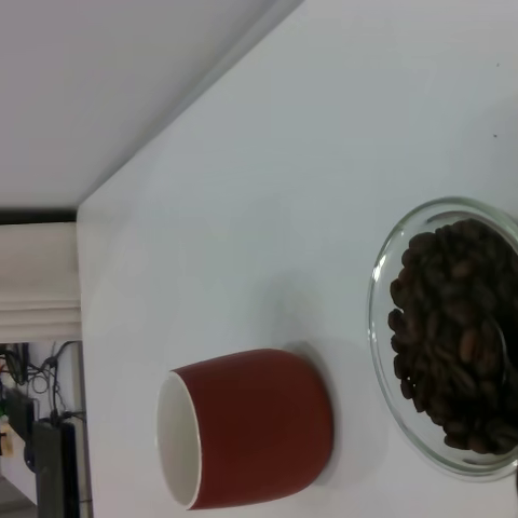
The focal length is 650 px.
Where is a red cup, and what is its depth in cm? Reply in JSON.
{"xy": [245, 418], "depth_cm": 36.8}
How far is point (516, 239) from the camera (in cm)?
18.9
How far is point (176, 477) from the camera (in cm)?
40.0
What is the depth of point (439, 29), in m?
0.32
